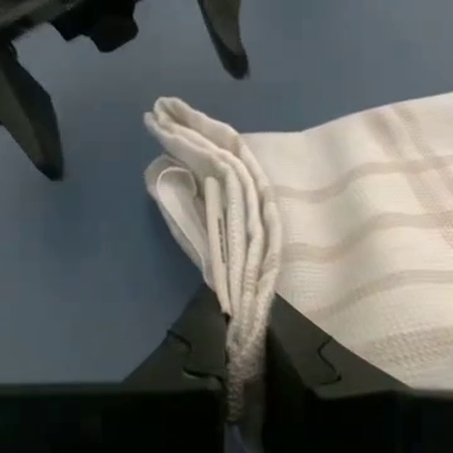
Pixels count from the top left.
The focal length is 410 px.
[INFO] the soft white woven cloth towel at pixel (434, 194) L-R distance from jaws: 7.7 cm right
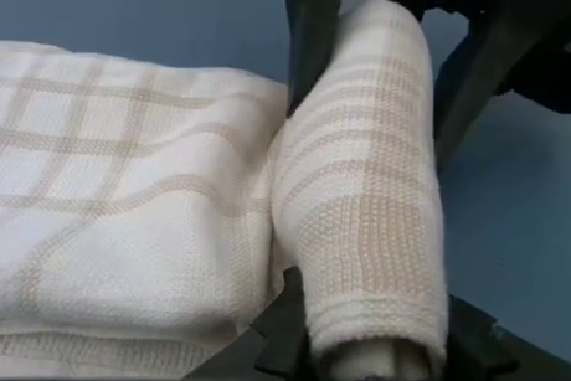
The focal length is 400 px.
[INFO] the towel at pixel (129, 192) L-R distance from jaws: 7.0 cm left
